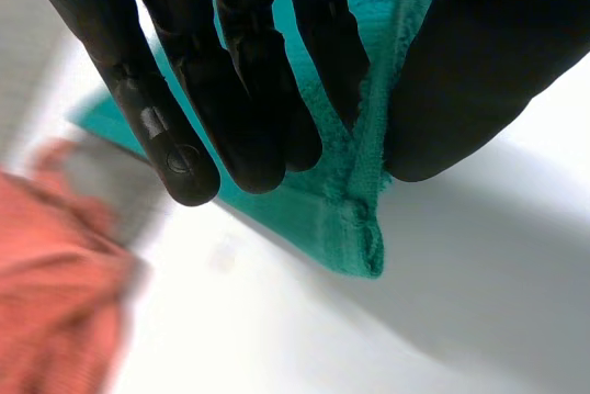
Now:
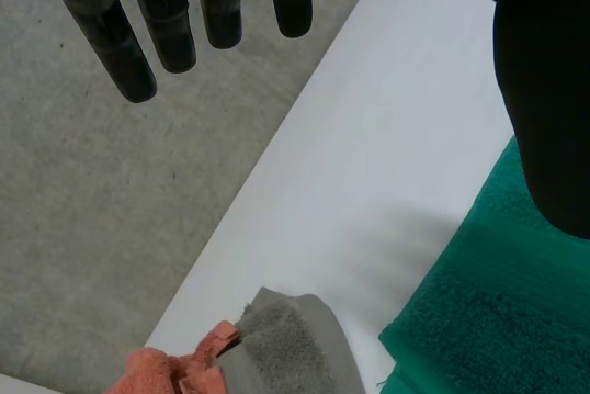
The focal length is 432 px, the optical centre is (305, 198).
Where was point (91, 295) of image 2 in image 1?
out of view
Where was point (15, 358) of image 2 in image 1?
out of view
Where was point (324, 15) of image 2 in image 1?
out of view
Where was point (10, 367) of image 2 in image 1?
out of view
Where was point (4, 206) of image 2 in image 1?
out of view
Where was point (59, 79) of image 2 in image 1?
out of view
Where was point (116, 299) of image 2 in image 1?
out of view
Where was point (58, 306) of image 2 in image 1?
out of view
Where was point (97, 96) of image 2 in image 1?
out of view
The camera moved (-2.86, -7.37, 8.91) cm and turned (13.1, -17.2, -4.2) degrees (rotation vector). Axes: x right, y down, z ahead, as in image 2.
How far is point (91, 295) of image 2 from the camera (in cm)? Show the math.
Match in image 1: out of view, so can't triangulate
Estimated depth ≈ 63.6 cm
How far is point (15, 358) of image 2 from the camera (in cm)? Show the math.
Match in image 1: out of view, so can't triangulate
Estimated depth ≈ 60.8 cm
